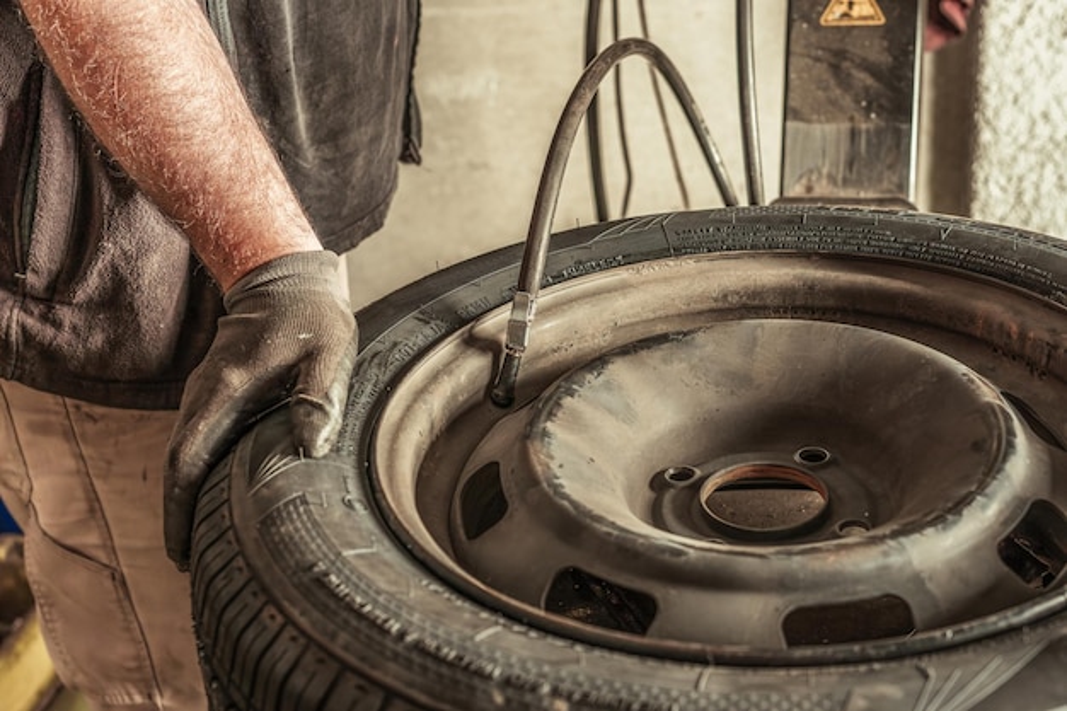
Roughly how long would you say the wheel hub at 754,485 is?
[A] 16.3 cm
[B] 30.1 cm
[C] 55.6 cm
[B]
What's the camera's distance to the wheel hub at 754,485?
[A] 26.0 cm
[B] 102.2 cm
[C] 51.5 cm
[B]
